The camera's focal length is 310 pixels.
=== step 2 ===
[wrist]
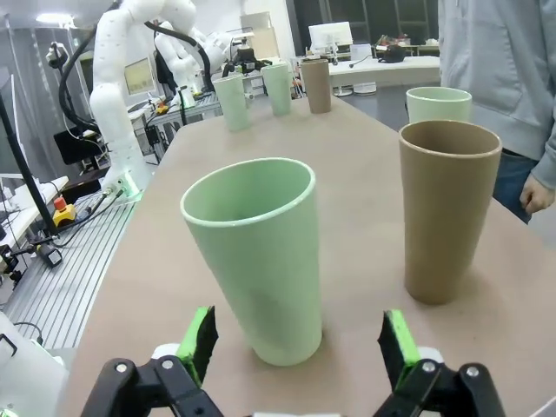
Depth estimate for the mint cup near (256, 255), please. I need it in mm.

Estimated at 175 mm.

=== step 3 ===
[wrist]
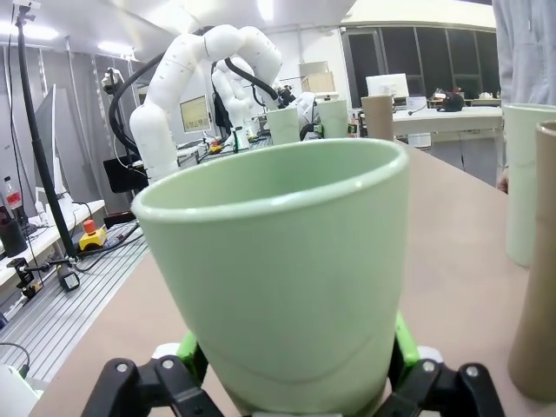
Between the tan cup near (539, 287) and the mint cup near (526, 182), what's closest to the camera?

It looks like the tan cup is nearer.

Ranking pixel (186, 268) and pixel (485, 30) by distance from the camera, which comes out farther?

Pixel (485, 30) is deeper.

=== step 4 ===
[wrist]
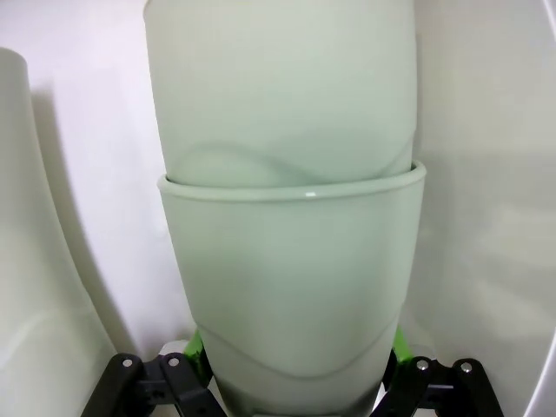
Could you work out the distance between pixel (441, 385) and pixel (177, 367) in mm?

Straight line: 84 mm.

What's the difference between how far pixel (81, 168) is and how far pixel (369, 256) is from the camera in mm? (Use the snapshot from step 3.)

Just about 3720 mm.

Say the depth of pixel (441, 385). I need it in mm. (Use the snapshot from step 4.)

That's 79 mm.

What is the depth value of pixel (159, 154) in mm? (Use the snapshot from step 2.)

Close to 2536 mm.

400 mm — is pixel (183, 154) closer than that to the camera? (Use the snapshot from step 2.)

no

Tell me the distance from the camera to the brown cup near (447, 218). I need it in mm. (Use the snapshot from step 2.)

The depth is 214 mm.

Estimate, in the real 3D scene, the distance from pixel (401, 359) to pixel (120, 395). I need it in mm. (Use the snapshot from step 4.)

I'd say 91 mm.

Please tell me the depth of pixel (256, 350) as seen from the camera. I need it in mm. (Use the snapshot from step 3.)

Around 69 mm.

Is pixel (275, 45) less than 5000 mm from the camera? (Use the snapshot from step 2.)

yes

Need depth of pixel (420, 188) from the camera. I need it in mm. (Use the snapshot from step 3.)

Depth: 527 mm.

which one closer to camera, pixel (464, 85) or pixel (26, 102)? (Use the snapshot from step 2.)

Closer: pixel (464, 85)

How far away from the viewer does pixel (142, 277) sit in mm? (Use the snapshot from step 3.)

Depth: 394 mm.

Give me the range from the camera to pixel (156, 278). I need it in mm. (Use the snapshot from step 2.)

392 mm or so.

